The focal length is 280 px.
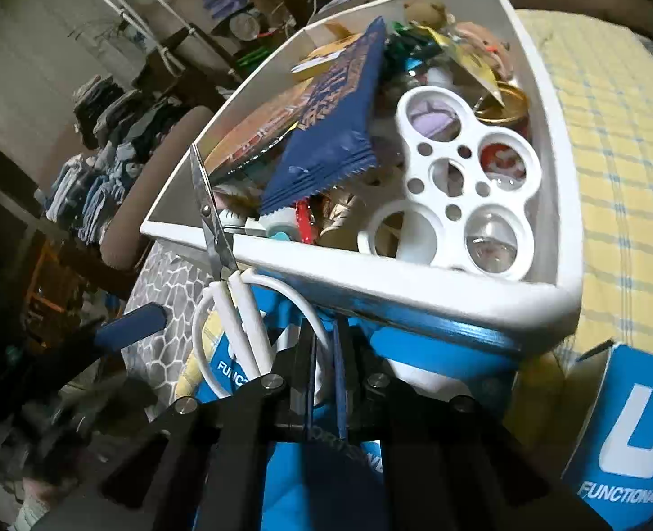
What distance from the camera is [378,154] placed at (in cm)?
13.1

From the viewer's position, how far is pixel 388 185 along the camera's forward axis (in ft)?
0.408

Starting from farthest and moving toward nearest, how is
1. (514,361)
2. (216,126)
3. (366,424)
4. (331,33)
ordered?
(331,33)
(216,126)
(514,361)
(366,424)

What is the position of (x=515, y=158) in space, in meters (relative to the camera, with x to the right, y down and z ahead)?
(0.106, -0.059, 0.121)

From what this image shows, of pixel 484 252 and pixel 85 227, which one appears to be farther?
pixel 85 227

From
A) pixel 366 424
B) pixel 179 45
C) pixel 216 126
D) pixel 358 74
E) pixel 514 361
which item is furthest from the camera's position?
pixel 179 45

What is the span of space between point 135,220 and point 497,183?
1024 millimetres

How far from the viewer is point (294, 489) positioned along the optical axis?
9.9 cm

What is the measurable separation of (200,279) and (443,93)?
0.322 m

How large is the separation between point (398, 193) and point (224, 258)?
8.6 cm

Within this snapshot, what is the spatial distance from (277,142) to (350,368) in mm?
141

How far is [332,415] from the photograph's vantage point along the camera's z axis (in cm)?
11.2

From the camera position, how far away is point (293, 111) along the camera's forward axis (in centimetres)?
18.7

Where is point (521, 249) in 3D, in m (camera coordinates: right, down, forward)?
(0.093, -0.007, 0.109)

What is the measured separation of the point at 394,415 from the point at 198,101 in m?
1.224

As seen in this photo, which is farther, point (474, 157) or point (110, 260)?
point (110, 260)

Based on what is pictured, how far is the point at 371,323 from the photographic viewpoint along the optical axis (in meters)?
0.128

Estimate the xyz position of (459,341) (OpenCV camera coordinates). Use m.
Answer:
(0.053, 0.031, 0.099)

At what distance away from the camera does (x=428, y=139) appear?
121 millimetres

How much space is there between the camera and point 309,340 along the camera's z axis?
0.335 feet

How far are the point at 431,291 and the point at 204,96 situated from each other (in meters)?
1.199

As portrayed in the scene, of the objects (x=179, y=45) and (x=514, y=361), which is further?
(x=179, y=45)

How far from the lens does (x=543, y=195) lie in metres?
0.099
